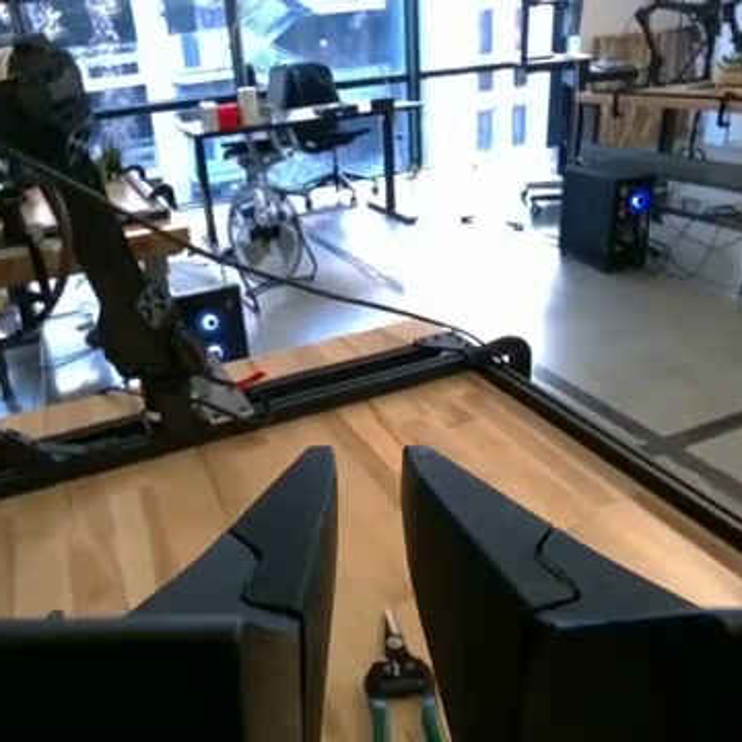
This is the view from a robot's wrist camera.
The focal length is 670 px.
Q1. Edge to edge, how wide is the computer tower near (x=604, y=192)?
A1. 1.4 feet.

